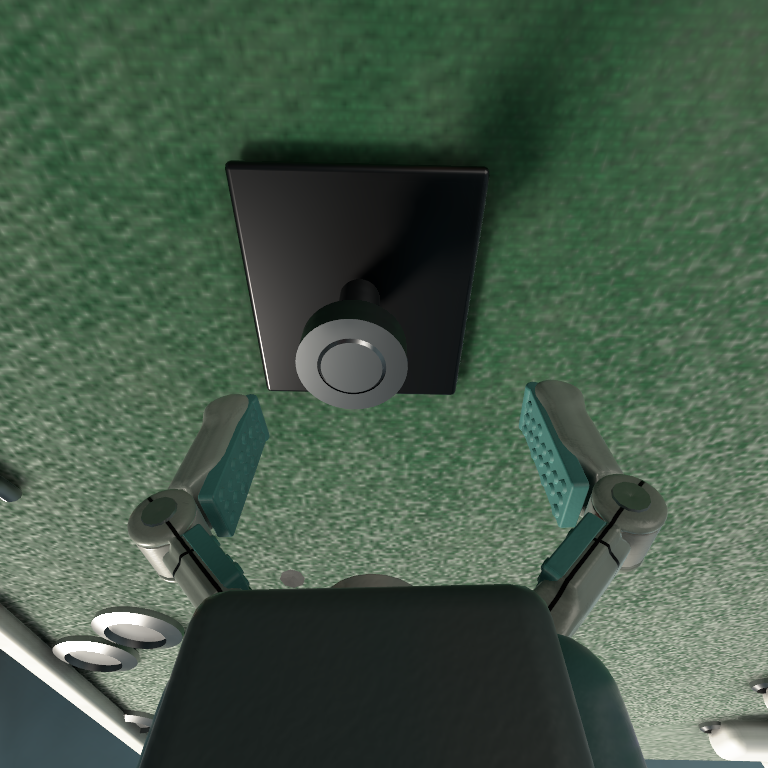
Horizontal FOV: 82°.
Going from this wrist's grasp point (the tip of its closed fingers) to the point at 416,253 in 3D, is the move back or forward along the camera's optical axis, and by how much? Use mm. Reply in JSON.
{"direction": "forward", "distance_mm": 44}

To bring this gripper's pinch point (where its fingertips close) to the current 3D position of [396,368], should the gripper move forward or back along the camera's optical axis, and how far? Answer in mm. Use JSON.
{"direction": "forward", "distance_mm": 21}

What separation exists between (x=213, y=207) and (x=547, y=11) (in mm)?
123

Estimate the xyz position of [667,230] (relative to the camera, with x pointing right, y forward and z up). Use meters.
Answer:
(0.107, 0.165, 0.058)

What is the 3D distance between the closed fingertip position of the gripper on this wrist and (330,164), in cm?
8.6

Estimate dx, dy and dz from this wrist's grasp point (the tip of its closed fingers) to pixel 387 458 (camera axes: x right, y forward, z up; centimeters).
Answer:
(0.0, 12.6, -3.6)

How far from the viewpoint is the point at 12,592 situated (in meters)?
0.35

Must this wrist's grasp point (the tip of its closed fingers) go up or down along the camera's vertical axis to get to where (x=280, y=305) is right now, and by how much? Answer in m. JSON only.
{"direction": "up", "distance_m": 0.038}

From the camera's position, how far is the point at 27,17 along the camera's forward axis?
128 mm

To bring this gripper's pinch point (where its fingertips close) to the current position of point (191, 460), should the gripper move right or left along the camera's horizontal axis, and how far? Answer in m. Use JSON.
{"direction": "left", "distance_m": 0.045}

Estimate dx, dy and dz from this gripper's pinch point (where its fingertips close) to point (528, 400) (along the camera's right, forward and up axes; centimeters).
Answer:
(3.5, -0.8, 0.2)

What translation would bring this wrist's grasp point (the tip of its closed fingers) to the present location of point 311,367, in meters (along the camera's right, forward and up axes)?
(-0.025, 0.021, 0.012)

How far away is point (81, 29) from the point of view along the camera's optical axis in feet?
0.43

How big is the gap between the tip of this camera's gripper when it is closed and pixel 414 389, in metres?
0.09

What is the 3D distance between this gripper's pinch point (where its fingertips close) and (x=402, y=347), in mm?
24

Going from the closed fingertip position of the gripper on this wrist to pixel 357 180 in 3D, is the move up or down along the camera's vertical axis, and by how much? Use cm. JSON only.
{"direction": "up", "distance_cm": 7.5}

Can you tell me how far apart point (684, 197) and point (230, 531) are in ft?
0.60

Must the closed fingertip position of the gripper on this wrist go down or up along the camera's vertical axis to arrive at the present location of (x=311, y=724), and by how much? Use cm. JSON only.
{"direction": "down", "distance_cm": 1.8}

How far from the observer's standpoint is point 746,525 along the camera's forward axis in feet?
0.93
